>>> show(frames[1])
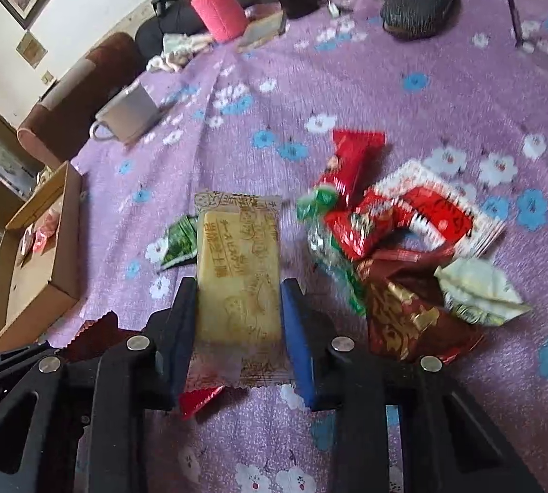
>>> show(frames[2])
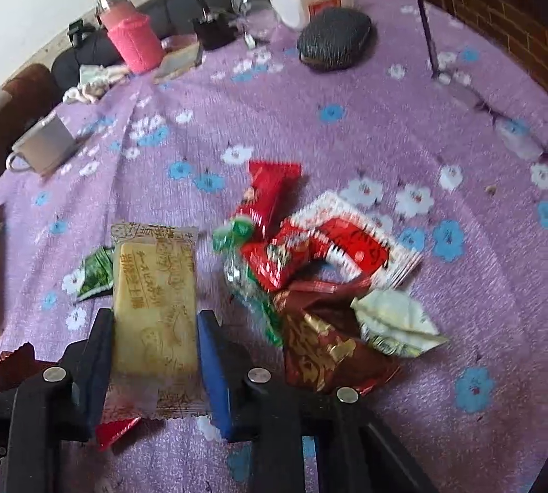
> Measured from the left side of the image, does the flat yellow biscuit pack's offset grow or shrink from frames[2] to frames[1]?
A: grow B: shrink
A: grow
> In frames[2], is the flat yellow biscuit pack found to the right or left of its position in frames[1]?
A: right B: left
B: left
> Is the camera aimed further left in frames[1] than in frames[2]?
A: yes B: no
A: yes
